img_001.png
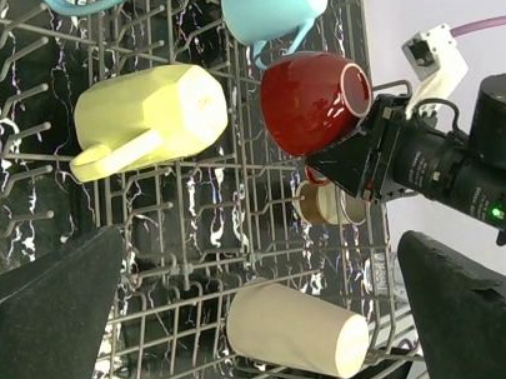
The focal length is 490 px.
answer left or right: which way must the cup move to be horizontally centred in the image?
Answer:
right
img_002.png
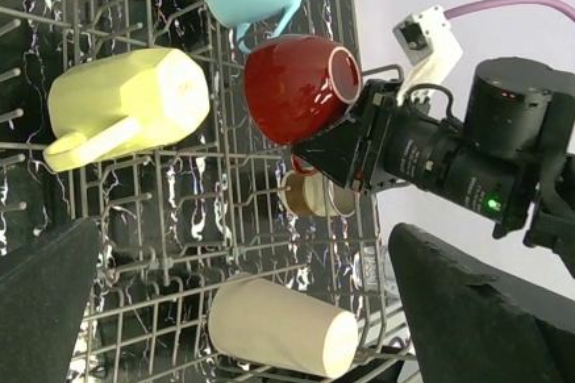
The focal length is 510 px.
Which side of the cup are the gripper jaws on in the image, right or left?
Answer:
right
